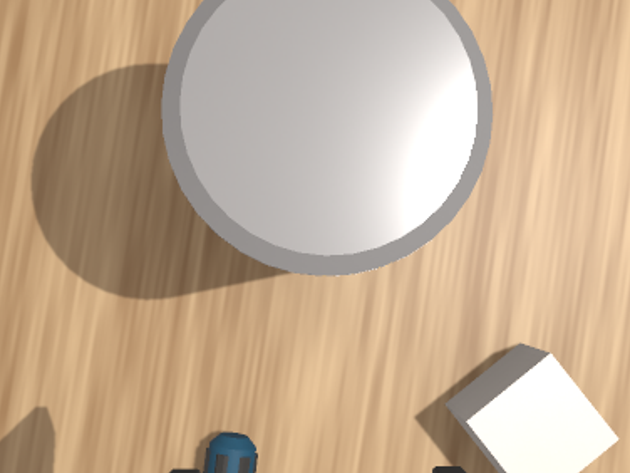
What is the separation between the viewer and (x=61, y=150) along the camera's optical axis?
0.295 metres

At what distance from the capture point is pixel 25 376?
0.961 ft

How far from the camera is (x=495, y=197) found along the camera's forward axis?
30.3 cm

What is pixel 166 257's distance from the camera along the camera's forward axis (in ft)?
0.972

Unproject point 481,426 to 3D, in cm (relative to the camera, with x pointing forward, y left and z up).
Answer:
(26.9, -4.8, -5.5)

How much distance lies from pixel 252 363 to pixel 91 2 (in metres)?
0.129

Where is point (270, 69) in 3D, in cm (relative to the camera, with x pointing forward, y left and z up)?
(17.7, 0.9, 3.2)

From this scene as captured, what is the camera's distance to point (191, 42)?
0.581 ft

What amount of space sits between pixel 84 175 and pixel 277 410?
98 mm

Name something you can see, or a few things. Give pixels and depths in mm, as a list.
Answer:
- block (531,421): 270 mm
- can (327,111): 178 mm

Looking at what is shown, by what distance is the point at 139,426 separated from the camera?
29.5cm

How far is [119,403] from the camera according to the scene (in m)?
0.294

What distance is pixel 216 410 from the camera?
296 millimetres
